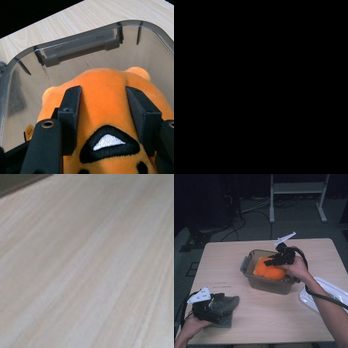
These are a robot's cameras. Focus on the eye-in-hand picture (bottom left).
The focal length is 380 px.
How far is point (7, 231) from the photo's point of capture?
0.276 metres

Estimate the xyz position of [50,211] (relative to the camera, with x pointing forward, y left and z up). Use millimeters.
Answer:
(307, 30, 41)

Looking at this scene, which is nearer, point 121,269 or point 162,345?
point 162,345

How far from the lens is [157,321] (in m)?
0.255

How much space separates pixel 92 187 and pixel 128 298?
12.6 centimetres

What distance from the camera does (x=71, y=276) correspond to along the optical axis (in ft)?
0.862

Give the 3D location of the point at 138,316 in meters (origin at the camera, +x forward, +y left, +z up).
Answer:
(0.254, -0.032, -0.036)

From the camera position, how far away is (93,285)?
0.262m

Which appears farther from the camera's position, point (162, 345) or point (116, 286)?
point (116, 286)

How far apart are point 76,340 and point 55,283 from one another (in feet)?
0.145

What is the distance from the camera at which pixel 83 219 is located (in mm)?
309

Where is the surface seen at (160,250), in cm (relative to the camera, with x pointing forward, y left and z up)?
(30.6, -5.6, 0.8)

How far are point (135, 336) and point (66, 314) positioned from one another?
4.5cm

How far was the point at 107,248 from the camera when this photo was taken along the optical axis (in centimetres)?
29.2

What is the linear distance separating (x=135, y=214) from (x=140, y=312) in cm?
10.5

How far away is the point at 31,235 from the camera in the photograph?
0.920 feet

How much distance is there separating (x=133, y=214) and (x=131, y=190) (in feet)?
0.117

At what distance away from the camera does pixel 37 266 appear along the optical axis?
0.855 ft

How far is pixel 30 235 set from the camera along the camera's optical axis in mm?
280
